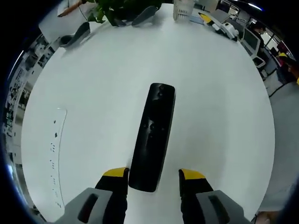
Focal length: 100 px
To pick up the remote at <153, 135>, how wide is it across?
(a) 3.9 cm (b) 20.0 cm (c) 11.6 cm (d) 6.7 cm
a
Does the white table at <220, 107> or the remote at <153, 135> sit farther from the camera?
(a) the remote (b) the white table
b
